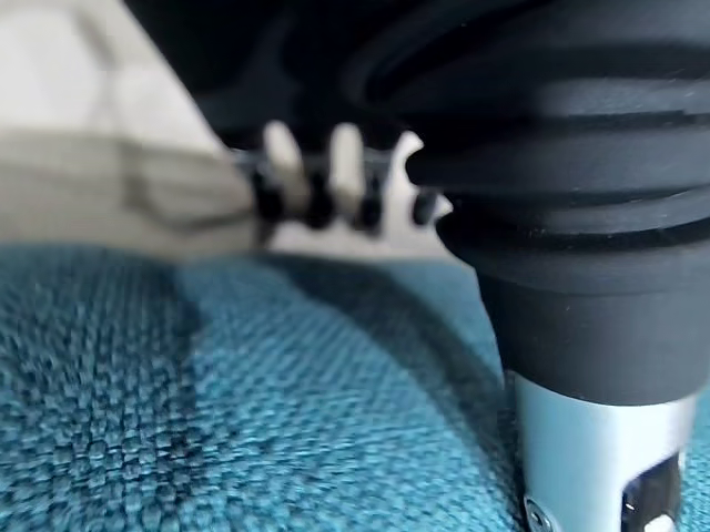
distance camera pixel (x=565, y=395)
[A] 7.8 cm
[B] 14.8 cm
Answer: A
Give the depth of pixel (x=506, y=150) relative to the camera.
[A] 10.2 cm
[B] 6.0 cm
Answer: B
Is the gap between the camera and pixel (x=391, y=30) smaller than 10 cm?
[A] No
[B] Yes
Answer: B
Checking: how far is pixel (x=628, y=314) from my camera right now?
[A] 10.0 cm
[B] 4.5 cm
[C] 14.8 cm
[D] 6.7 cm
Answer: D
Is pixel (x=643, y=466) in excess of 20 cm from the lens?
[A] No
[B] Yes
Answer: A
